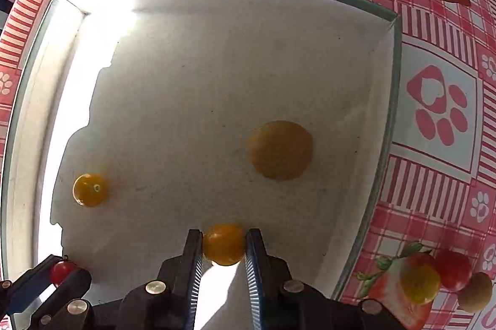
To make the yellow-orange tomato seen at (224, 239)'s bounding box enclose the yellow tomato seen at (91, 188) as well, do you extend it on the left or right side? left
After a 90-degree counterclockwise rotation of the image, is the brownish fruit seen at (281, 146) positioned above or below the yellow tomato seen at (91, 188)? above
